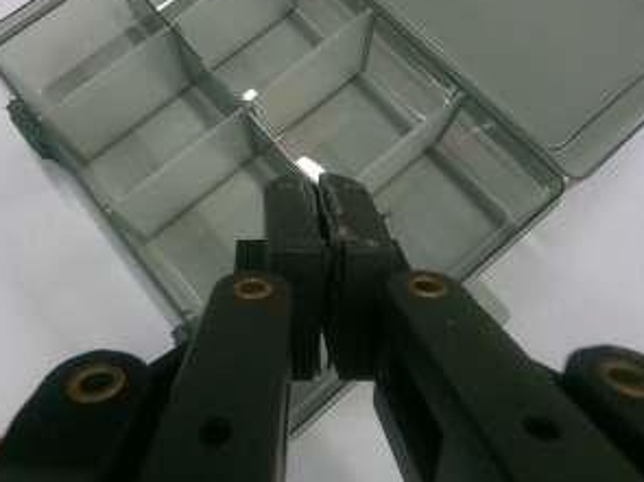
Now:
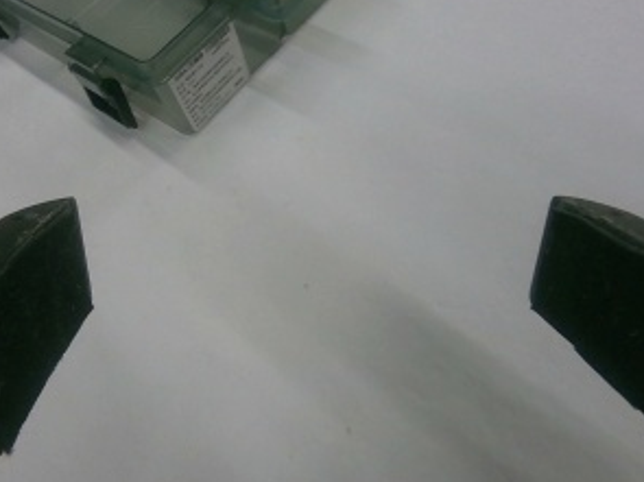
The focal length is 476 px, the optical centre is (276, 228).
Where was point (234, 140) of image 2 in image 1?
[331, 435]
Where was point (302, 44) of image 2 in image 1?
hidden
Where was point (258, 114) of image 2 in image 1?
[360, 408]
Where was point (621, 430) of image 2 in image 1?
out of view
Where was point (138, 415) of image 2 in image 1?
out of view
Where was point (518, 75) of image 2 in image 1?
hidden
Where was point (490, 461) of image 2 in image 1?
out of view
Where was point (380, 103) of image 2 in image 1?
hidden
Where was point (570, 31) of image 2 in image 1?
out of view
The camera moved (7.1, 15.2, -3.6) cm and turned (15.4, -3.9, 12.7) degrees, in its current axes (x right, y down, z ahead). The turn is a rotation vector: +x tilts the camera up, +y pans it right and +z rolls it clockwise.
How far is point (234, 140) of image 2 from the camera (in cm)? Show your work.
In image 1: (331, 435)
Lens distortion: small
Corrected for the turn = (331, 435) rotated by (-15.4, 3.9, -12.7) degrees = (445, 590)
Shift in y = 590 − 140 = 450 px
Pixels from centre = 590 − 228 = 362 px
Depth = (focal length × move down − pixels from centre × move ahead) / shift = (476 × 15.2 − 362 × (-3.6)) / 450 = (7235.2 − (-1303.2)) / 450 = 8538.4 / 450 = 19.0 cm
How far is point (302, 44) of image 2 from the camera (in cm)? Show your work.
In image 1: hidden, so can't triangulate
Depth by eye ≈ 20.7 cm
